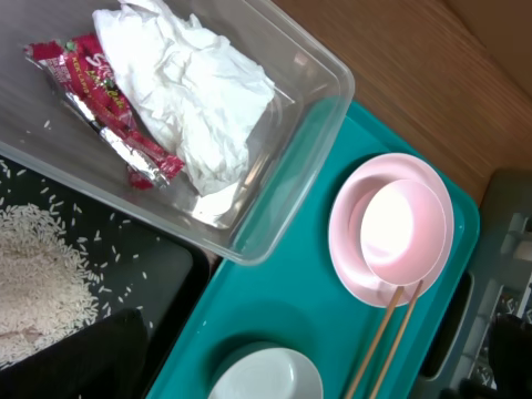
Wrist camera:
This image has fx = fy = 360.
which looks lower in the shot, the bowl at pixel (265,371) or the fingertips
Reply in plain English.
The bowl at pixel (265,371) is lower in the shot.

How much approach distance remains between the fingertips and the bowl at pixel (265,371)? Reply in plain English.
In the gripper's forward direction, the gap from the tips to the bowl at pixel (265,371) measures 19.5 cm.

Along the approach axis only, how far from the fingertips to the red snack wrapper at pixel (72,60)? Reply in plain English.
The axial distance from the jaws to the red snack wrapper at pixel (72,60) is 21.9 cm.

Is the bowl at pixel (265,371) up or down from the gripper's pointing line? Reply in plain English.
In the tool frame, pointing straight at the bowl at pixel (265,371) requires the gripper to move down.

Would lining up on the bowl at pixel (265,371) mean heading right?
No

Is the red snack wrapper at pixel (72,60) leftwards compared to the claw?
Yes

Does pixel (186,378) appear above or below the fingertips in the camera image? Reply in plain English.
In the camera image, pixel (186,378) is below the fingertips.

